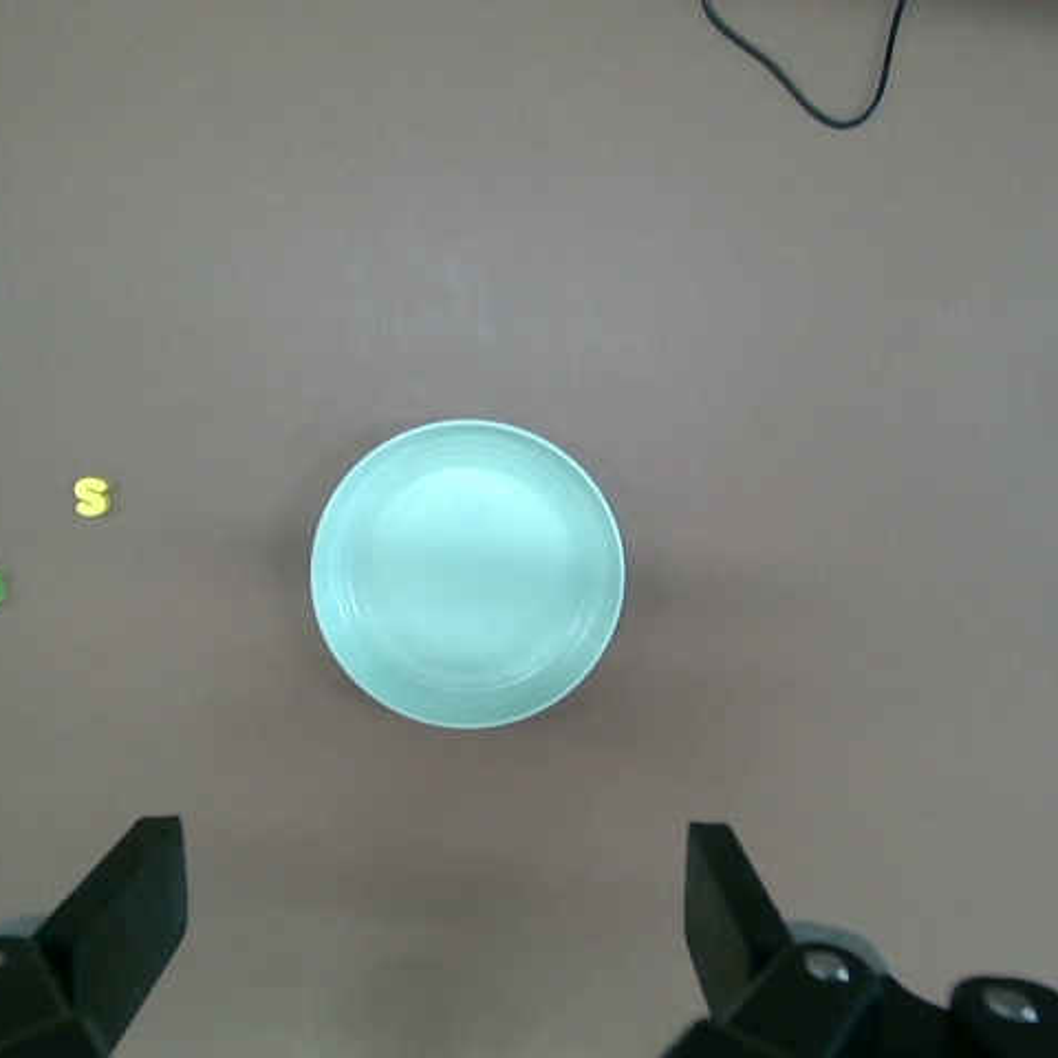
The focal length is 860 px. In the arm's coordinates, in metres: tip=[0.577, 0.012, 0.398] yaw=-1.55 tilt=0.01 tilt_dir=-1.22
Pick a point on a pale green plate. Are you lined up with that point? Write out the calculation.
Pale green plate: at (470, 571)
Where the gripper would land: (472, 555)
Offset right in the picture ≈ -0.002 m
Offset up in the picture ≈ -0.010 m
Picture right, in the arm's axes = (cos(yaw), sin(yaw)) = (cos(-1.55), sin(-1.55)) = (0.021, -1.000)
Picture up, in the arm's axes = (-sin(yaw), cos(yaw)) = (1.000, 0.021)
Move = offset right * picture right + offset up * picture up = -0.002 * (0.021, -1.000) + (-0.010) * (1.000, 0.021) = (-0.010, 0.002) m
Target = tip + move = (0.577, 0.012) + (-0.010, 0.002) = (0.567, 0.014) m
Distance to move = sqrt((-0.010)^2 + 0.002^2) = 0.010 m
Lined up (within 0.02 m)? 0.010 < 0.02, so yes
